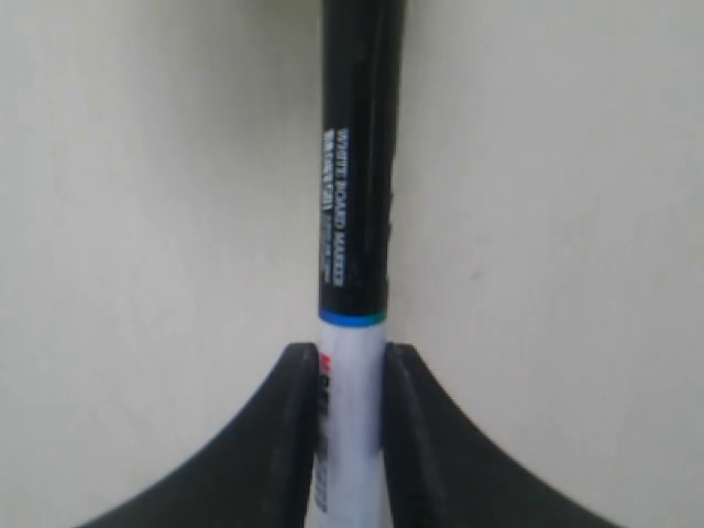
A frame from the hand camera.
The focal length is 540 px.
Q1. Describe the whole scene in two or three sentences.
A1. A whiteboard marker with a dark upper part and a white lower part runs down the middle of the view. Two dark gripper fingers reach in from the bottom edge, one on each side of it. The background is a plain, pale surface, and the image is a little blurry.

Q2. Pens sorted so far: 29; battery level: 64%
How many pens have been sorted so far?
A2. 29 pens

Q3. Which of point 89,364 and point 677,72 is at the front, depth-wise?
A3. Looks like point 677,72.

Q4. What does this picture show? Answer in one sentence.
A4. It shows a whiteboard marker between two dark gripper fingers, against a pale surface.

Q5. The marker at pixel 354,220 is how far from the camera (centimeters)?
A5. It's 9.7 cm away.

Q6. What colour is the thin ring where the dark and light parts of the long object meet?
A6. The thin ring is blue.

